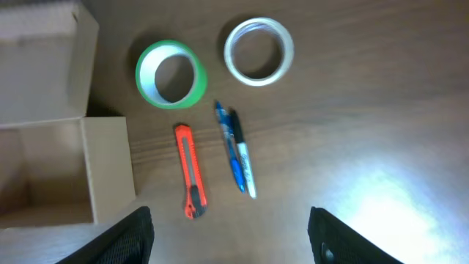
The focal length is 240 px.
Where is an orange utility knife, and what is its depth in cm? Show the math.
Position in the image: (196, 200)
Edges: (185, 125), (197, 216)
Span in pixels = √((197 − 185)² + (216 − 125)²) = 92 px
Actual span ≈ 14.7 cm
Distance = focal length × actual span / span in pixels = 240 × 14.7 / 92 = 38.3 cm
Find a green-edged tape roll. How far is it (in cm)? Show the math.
Position in the image: (166, 48)
Edges: (135, 74), (206, 74)
Span in pixels = 206 − 135 = 71 px
Actual span ≈ 9.6 cm
Distance = focal length × actual span / span in pixels = 240 × 9.6 / 71 = 32.5 cm
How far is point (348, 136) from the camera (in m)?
0.359
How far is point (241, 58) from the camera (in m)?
0.361
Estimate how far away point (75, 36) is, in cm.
31.6
